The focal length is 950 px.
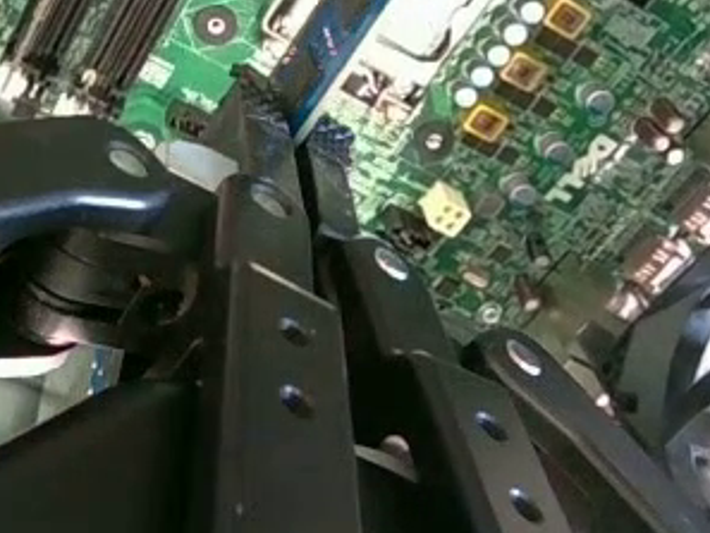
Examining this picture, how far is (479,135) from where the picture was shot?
0.931 ft

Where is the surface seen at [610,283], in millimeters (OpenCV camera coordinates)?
(82, 5, 329)

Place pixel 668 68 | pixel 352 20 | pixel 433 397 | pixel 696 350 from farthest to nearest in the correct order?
pixel 668 68 → pixel 696 350 → pixel 352 20 → pixel 433 397

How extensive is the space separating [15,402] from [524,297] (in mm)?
179

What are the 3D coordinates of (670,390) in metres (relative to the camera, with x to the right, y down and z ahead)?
(0.080, 0.032, 0.262)

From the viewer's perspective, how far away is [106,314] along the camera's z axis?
4.22 inches

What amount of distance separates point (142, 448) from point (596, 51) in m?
0.232

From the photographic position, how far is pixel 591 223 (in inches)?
12.42

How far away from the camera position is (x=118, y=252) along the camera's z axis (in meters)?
0.106

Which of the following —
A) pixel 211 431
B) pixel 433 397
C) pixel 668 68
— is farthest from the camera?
pixel 668 68

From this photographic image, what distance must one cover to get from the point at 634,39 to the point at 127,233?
0.690ft

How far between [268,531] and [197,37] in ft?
0.691

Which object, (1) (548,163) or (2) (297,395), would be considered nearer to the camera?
(2) (297,395)

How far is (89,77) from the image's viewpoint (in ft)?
0.838

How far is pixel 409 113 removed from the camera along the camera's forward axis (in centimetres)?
27.8

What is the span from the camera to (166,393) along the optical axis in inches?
3.38

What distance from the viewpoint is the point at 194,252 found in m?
0.113

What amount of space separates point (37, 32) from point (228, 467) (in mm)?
201

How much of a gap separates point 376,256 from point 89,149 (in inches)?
1.62

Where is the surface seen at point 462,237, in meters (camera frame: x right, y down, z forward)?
(0.033, -0.009, 0.311)

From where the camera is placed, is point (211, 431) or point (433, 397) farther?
point (433, 397)

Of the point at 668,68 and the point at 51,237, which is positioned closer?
the point at 51,237

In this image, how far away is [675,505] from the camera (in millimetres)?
111
